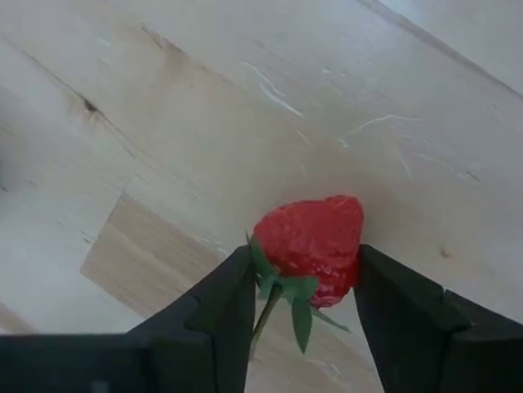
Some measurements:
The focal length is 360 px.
Prompt: How wide does the hand have to open to take the red strawberry? Measure in cm. Format: JSON
Response: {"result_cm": 2.5}

Prompt: Work out how far the red strawberry is from the camera's viewpoint. Measure in cm. Format: JSON
Response: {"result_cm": 9.9}

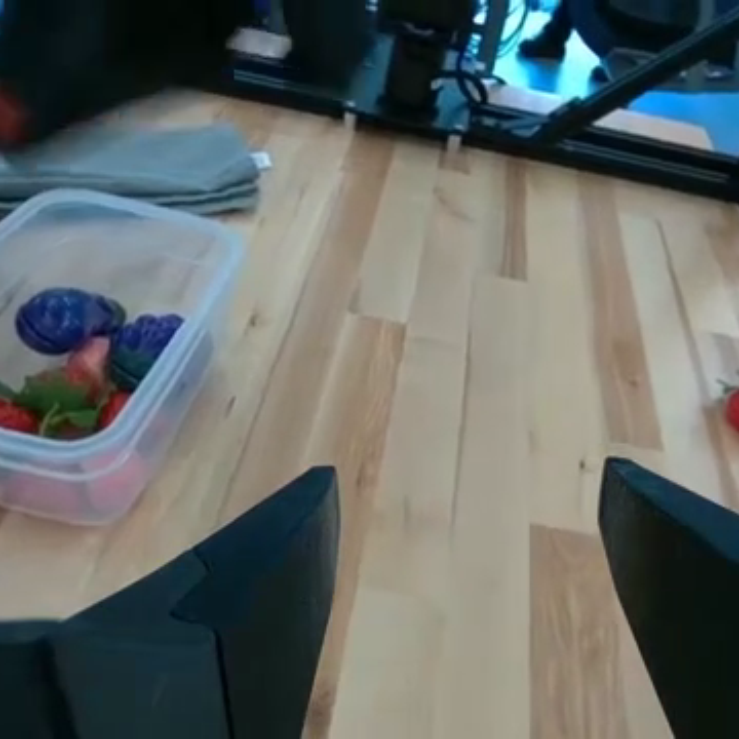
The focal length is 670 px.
Prompt: How wide does the hand have to open to take the purple toy eggplant near 66,315? Measure in cm. Format: JSON
Response: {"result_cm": 3.5}

Prompt: Work out how far the grey cloth is from the camera's viewpoint. Measure in cm. Format: JSON
Response: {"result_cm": 54.4}

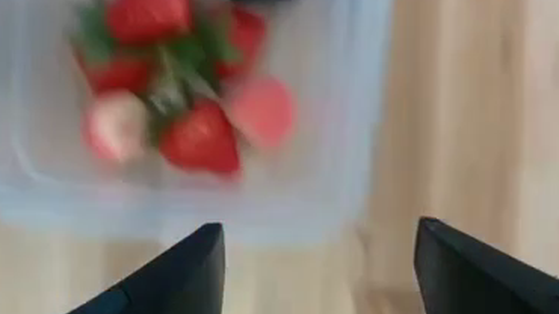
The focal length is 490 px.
Prompt: Work out how far the red strawberry near 198,142 is from the camera's viewpoint. Measure in cm. Format: JSON
Response: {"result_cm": 19.6}

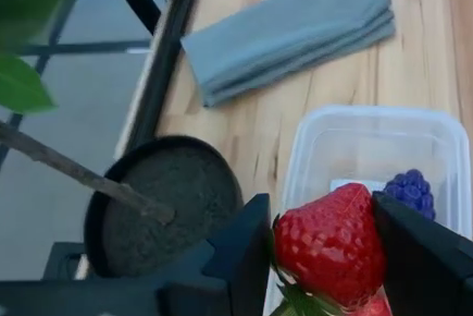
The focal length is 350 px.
Prompt: Work out how far the black plant pot is from the camera's viewpoint. Measure in cm. Format: JSON
Response: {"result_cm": 28.3}

